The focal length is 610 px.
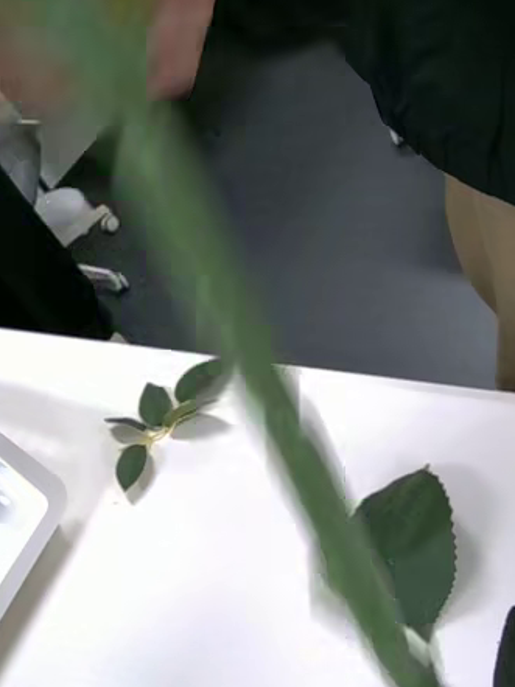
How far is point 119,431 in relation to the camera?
22.10 inches

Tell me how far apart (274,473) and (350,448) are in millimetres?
62

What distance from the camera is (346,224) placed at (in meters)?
1.764

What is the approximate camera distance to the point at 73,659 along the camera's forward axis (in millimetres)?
441

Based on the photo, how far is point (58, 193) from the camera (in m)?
2.294

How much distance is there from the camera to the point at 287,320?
162.0cm

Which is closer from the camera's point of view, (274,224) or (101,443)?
(101,443)

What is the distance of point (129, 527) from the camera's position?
1.629ft

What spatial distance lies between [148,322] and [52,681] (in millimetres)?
1405

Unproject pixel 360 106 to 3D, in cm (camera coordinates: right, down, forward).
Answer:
(35.2, -81.9, 211.2)

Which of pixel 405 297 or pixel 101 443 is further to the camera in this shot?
pixel 405 297

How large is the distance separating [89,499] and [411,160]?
5.213 feet

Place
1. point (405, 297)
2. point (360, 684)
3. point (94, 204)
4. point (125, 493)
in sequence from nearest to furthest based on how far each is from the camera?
point (360, 684) < point (125, 493) < point (405, 297) < point (94, 204)

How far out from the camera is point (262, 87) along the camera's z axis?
2456 mm

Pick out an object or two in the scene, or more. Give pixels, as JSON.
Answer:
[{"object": "green stem", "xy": [235, 341]}, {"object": "person", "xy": [469, 14]}]

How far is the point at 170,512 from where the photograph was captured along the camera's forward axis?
493 mm

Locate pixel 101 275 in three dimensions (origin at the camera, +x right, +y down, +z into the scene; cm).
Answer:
(-49.3, -21.4, 190.3)

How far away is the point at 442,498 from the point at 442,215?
4.565ft
